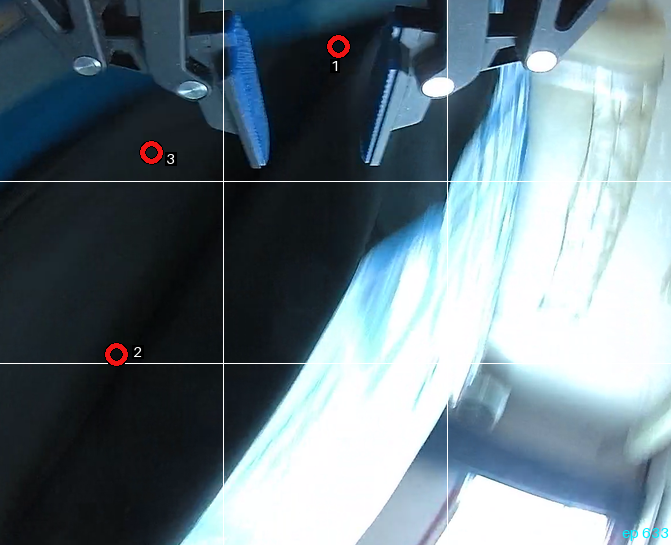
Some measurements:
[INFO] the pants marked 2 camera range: 0.147 m
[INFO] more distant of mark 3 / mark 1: Mark 1
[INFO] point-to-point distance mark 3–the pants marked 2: 0.098 m
